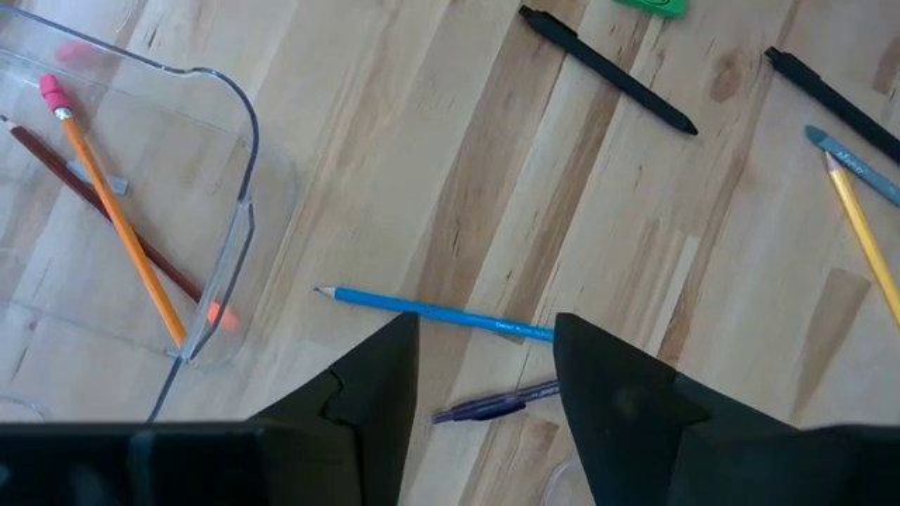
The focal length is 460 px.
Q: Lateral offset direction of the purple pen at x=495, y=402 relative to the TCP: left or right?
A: Right.
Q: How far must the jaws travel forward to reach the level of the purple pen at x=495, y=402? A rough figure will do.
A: ~15 cm.
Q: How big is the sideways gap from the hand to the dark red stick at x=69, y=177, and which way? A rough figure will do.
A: Left 26 cm.
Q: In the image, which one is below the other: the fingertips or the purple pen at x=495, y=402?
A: The purple pen at x=495, y=402.
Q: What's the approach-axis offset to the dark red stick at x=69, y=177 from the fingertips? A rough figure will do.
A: ~19 cm.
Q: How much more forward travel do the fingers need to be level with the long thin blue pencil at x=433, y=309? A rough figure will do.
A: ~17 cm.
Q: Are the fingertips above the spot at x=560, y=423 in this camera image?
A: Yes.
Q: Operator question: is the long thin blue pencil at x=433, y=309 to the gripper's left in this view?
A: Yes.
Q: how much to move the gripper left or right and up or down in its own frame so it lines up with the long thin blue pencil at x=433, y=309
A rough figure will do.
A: Left 2 cm, then down 8 cm.
